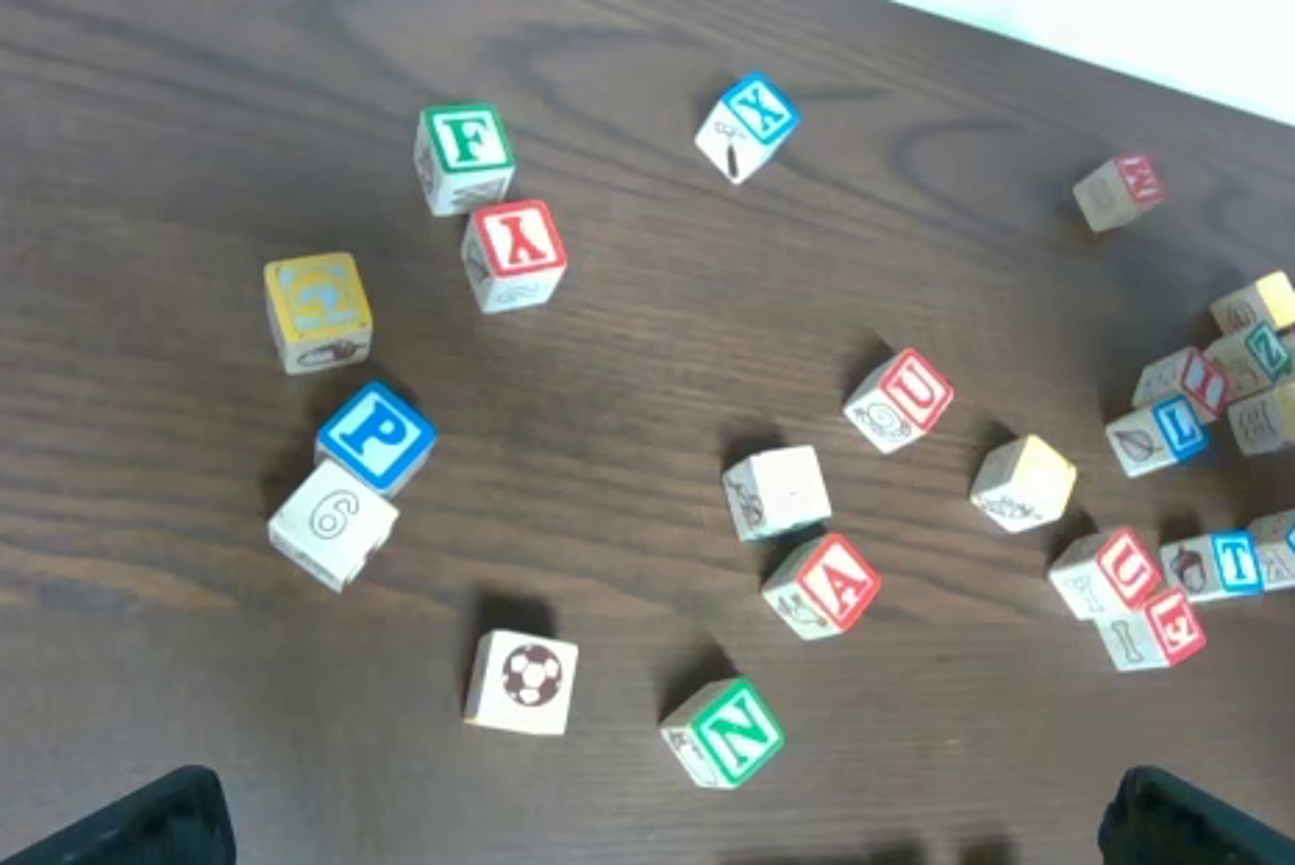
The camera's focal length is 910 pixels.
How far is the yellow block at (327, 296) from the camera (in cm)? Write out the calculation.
Real size ≈ 3.0 cm
Edges: (271, 305), (362, 291)
Size in pixels = √((362 − 271)² + (305 − 291)²) = 92 px
Distance = focal length × real size / size in pixels = 910 × 3.0 / 92 = 29.7 cm
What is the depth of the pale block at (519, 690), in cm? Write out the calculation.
Real size ≈ 3.2 cm
Edges: (512, 730), (531, 634)
Size in pixels = √((531 − 512)² + (730 − 634)²) = 98 px
Distance = focal length × real size / size in pixels = 910 × 3.2 / 98 = 29.7 cm
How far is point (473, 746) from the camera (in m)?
0.32
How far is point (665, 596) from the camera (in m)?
0.36
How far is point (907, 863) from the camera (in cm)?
37.0
